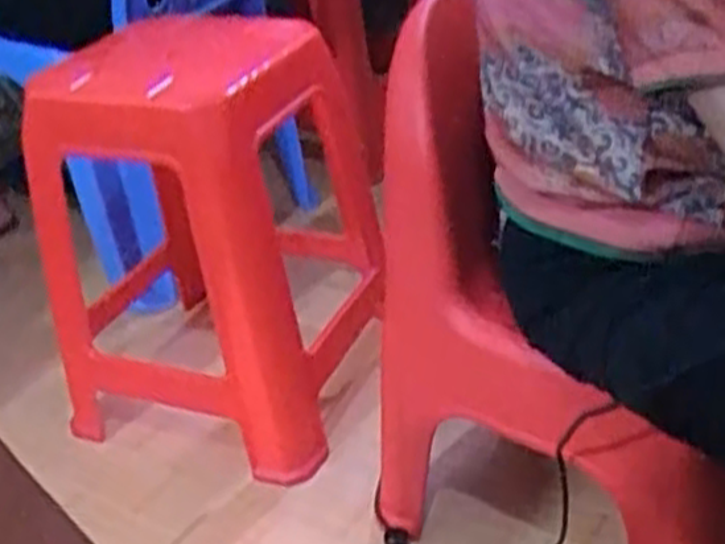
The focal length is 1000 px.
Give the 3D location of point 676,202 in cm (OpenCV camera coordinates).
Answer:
(22.0, -4.9, 69.0)

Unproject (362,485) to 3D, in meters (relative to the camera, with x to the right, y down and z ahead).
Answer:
(0.000, 0.267, 1.247)

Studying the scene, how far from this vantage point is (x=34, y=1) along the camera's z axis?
3.966ft

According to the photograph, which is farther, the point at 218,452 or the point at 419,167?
the point at 218,452

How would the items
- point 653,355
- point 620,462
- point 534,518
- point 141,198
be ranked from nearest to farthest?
point 653,355 → point 620,462 → point 534,518 → point 141,198

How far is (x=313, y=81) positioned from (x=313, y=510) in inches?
18.44

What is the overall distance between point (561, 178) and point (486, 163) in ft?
0.268

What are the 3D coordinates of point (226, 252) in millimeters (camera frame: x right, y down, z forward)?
(-137, -19, 1010)

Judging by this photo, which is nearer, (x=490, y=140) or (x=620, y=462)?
(x=490, y=140)

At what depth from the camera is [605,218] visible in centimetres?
72.4

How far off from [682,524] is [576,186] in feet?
1.025

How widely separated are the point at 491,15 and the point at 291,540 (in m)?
0.654

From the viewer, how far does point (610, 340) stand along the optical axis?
760 millimetres

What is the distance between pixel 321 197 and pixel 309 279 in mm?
177

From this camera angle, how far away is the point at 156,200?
4.336ft

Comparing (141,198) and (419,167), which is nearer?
(419,167)

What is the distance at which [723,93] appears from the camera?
1.961ft

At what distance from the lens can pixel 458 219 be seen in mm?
833

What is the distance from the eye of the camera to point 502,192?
30.28 inches

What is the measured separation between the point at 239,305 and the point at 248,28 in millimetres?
295

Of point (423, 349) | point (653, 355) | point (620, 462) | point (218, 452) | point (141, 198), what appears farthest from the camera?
point (141, 198)

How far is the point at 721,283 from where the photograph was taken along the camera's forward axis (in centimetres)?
66.6

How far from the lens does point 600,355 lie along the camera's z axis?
2.533 ft
